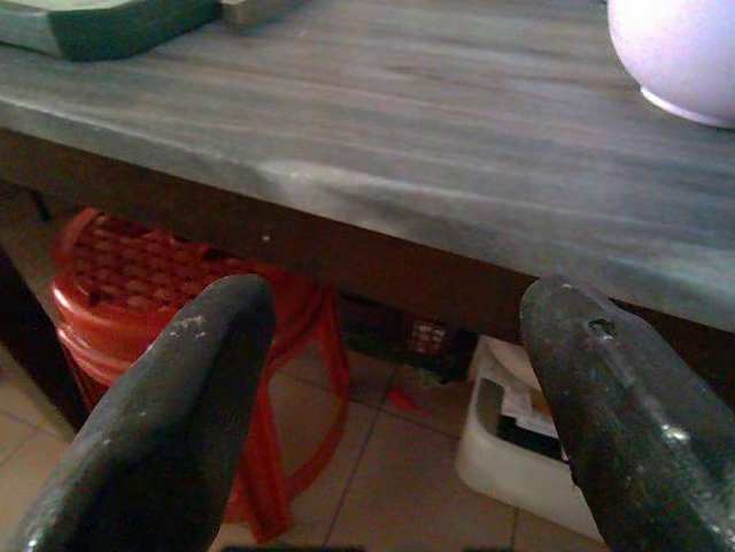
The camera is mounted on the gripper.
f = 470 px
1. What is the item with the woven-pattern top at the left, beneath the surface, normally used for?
Sitting on
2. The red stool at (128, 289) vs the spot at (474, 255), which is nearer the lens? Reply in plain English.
Looks like the spot at (474, 255).
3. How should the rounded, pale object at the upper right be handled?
It should be gripped gently and kept upright while being lifted.
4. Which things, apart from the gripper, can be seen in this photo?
Table, red plastic stools, pale lilac bowl-like object, green-edged object, white container, tiled floor
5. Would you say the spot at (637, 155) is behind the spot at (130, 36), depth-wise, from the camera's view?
no
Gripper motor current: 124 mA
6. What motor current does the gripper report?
124 mA
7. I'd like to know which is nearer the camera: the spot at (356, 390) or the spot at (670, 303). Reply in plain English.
That's the spot at (670, 303).
